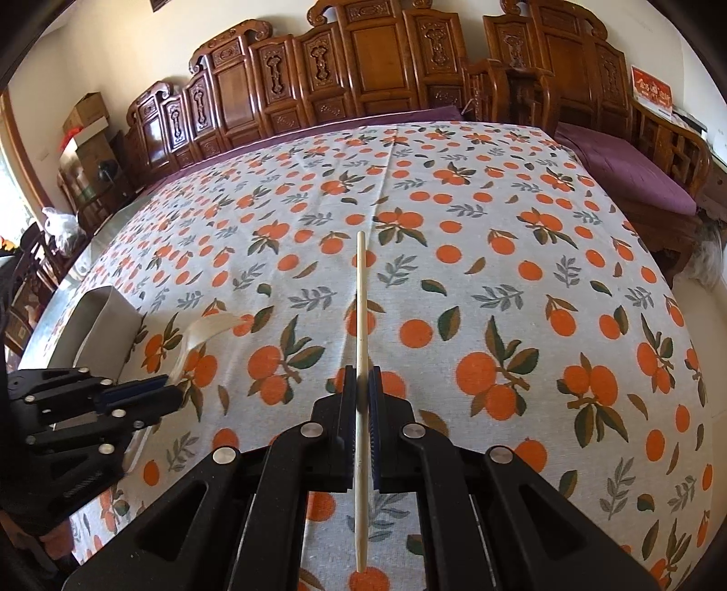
real distance the carved wooden screen near <363, 68> to the spot at <448, 136>: 0.82 meters.
the spot at <261, 440> camera distance: 0.15 meters.
the spot at <448, 136> vs the carved wooden screen near <363, 68> farther: The carved wooden screen near <363, 68>.
point-to-point distance the spot at <511, 134>–the spot at <261, 440>: 0.55 meters.
